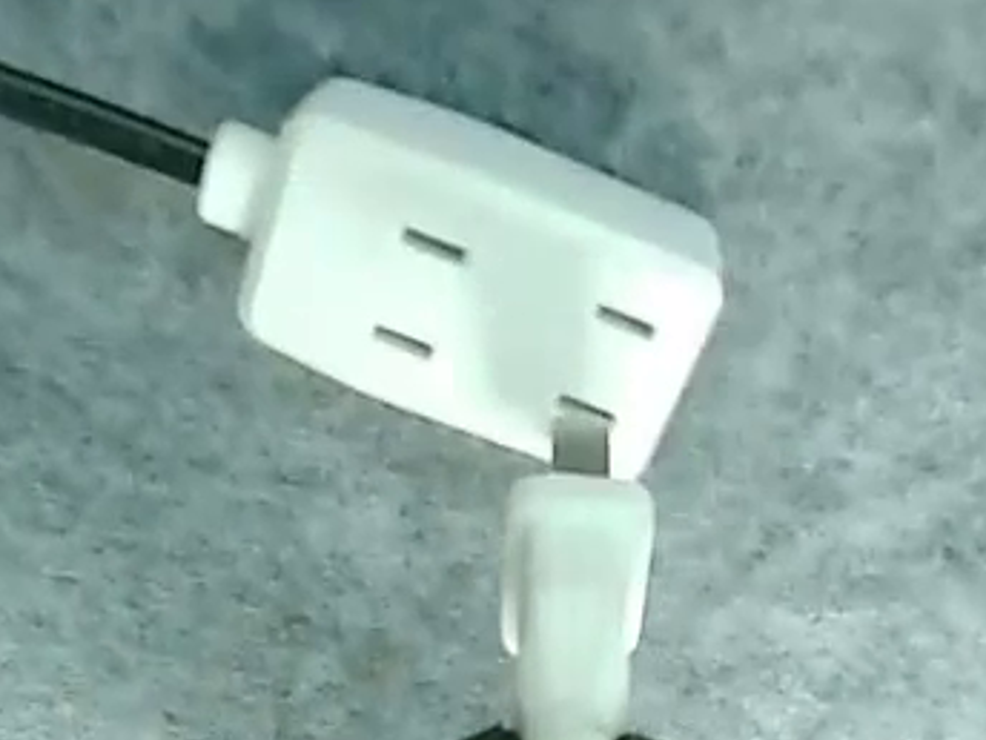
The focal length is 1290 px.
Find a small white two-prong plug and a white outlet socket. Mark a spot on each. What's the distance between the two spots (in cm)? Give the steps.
Small white two-prong plug: at (574, 600), depth ≈ 12.3 cm
White outlet socket: at (465, 279), depth ≈ 13.7 cm
Offset across the image ≈ 3.6 cm
Depth offset = 13.7 − 12.3 = 1.4 cm
Distance = √(offset across the image² + depth offset²) = √(3.6² + 1.4²) = 3.9 cm
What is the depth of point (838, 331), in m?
0.160
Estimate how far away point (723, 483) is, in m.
0.175
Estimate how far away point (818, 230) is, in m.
0.152
